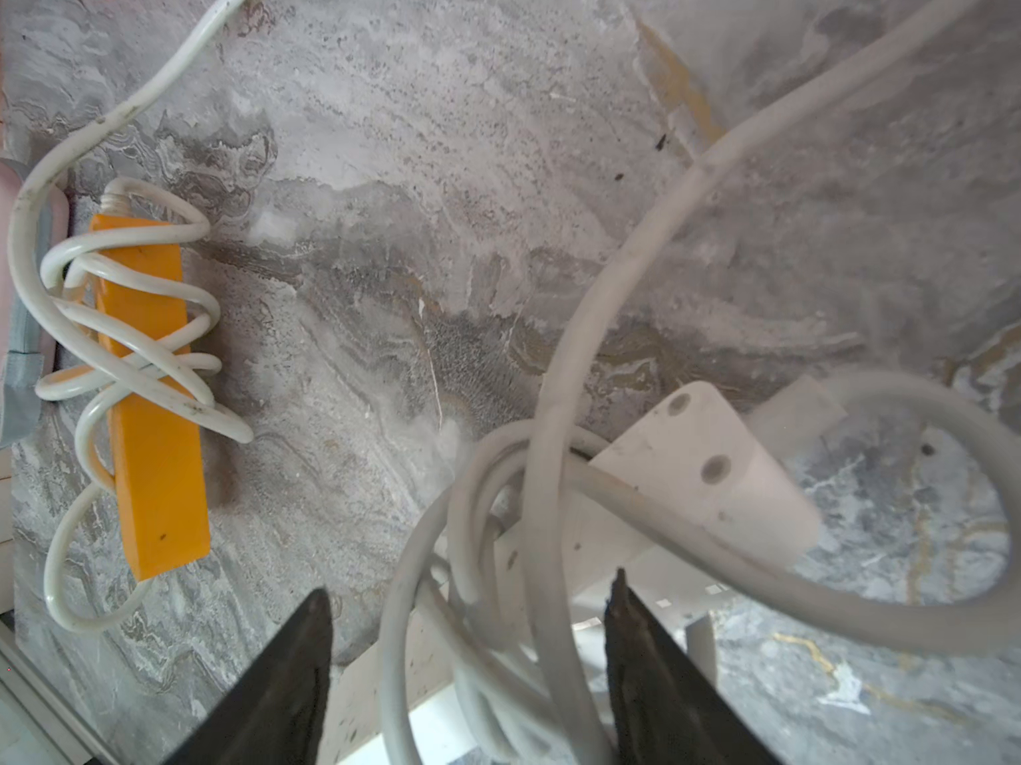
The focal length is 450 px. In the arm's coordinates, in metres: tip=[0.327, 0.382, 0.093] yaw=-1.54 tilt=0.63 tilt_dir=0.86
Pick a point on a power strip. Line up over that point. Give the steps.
Power strip: at (699, 458)
Going straight down, the gripper lands at: (575, 499)
Gap right in the image ≈ 0.041 m
Gap up in the image ≈ 0.029 m
Image right, in the arm's axes = (cos(yaw), sin(yaw)) = (cos(-1.54), sin(-1.54)) = (0.031, -1.000)
Image up, in the arm's axes = (-sin(yaw), cos(yaw)) = (1.000, 0.031)
Move = gap right · image right + gap up · image up = 0.041 · (0.031, -1.000) + 0.029 · (1.000, 0.031) = (0.030, -0.040) m
Target = tip + move = (0.327, 0.382) + (0.030, -0.040) = (0.357, 0.342) m
Distance to move = √(0.030² + (-0.040)²) = 0.050 m
Lined up to begin with (within 0.02 m)? 0.050 ≥ 0.02, so no
